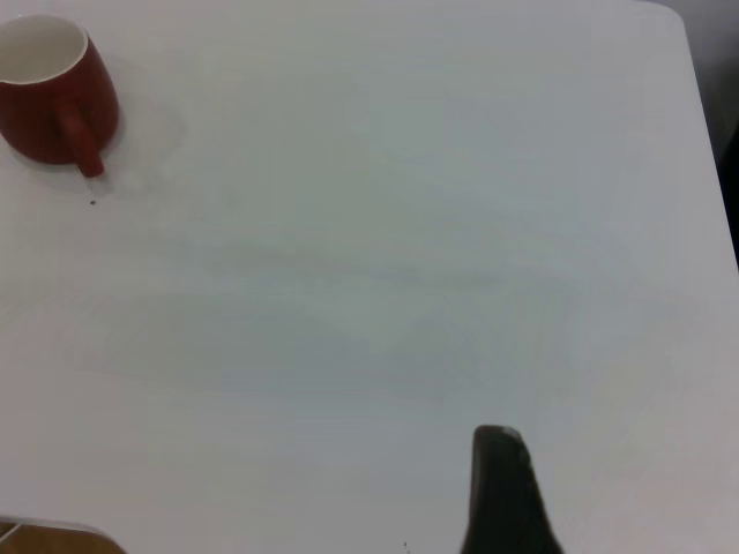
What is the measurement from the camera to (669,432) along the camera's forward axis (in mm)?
487

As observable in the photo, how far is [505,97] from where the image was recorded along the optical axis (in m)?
0.64

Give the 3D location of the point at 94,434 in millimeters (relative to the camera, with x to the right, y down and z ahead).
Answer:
(-178, 100, 468)

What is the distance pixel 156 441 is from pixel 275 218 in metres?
0.19

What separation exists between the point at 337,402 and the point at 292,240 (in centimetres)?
13.8

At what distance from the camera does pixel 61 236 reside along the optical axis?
1.780 ft

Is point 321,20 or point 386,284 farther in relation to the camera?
point 321,20

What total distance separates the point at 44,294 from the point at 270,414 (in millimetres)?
192

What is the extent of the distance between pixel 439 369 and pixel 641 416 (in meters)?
0.14

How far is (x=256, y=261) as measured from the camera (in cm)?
54.0

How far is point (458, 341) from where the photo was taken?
1.689 feet

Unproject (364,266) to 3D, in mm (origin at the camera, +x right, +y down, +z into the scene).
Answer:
(1, -13, 542)

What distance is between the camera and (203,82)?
0.63 m

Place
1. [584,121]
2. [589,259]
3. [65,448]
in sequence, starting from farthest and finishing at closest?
[584,121] > [589,259] > [65,448]

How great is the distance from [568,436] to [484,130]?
0.904 ft

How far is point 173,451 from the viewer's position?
465 mm

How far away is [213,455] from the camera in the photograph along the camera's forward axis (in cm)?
46.5

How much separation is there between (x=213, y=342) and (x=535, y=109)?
1.154 feet

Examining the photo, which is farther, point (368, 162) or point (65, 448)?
point (368, 162)

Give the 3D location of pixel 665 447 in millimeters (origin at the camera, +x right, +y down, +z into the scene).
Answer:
(205, 112, 481)

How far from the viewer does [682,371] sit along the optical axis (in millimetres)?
510

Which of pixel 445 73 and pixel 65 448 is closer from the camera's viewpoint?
pixel 65 448

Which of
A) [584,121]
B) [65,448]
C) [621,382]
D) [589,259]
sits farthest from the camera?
[584,121]
